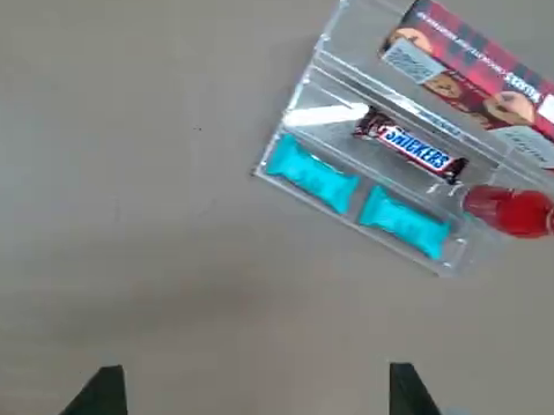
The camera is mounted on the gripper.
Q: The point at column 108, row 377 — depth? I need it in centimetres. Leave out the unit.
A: 13.0
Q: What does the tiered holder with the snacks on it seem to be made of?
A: It seems to be made of clear plastic.
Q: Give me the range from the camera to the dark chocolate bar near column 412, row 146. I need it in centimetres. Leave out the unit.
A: 53.2
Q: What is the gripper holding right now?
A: Nothing
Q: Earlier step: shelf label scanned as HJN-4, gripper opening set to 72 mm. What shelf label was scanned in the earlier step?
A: HJN-4
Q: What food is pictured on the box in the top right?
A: The box has pictures of round cookies on it.
